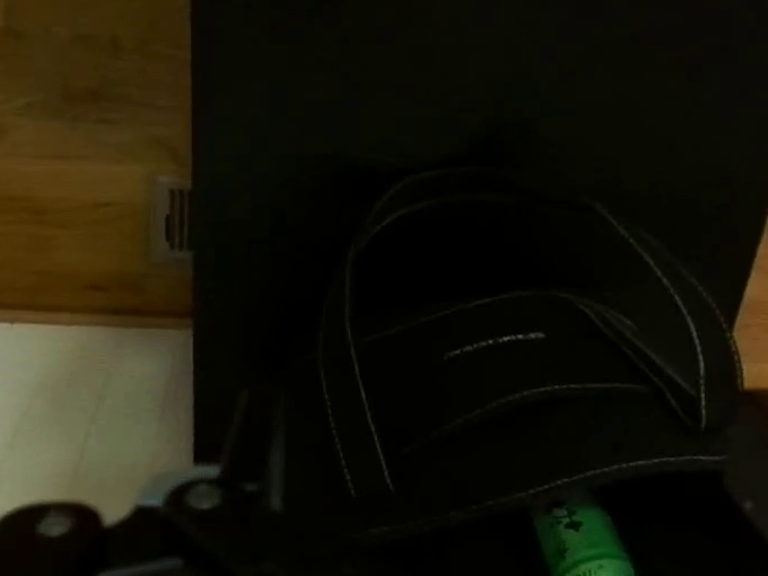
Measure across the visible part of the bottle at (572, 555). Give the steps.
True size ≈ 6.5 cm
Edges: (547, 565), (619, 539)
Size in pixels = sqrt((619 - 547)^2 + (565 - 539)^2) = 77 px
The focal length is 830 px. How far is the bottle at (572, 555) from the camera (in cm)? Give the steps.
Distance = focal length * true size / size in pixels = 830 * 6.5 / 77 = 70.1 cm
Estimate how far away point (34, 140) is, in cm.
118.4
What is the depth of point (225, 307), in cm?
80.2
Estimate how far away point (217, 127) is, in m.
0.724
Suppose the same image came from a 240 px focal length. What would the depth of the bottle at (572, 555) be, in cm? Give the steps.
Distance = focal length * true size / size in pixels = 240 * 6.5 / 77 = 20.3 cm
